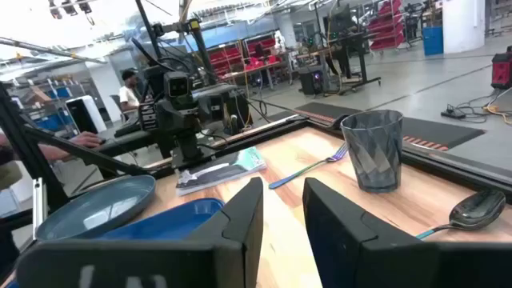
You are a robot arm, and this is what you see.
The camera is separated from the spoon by 303mm.
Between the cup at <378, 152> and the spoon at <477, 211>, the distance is 132mm.
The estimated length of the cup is 132mm.
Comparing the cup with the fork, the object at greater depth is the fork.
